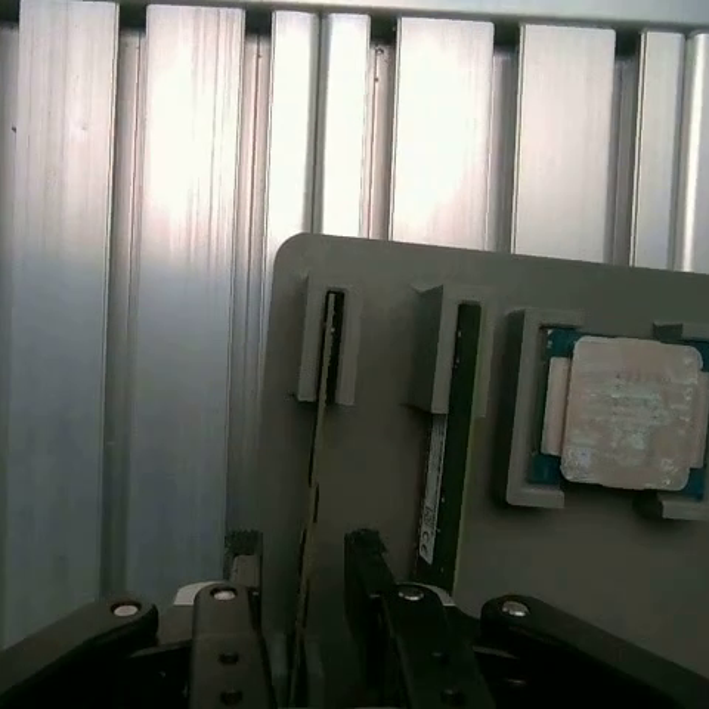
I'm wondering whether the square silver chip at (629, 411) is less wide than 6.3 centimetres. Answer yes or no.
yes
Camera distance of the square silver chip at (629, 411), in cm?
The square silver chip at (629, 411) sits about 16.4 centimetres away.
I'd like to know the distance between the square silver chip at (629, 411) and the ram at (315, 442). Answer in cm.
Estimated: 9.1 centimetres.
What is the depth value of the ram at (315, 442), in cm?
Somewhere near 15.9 centimetres.
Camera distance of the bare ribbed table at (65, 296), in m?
I'd say 0.181 metres.
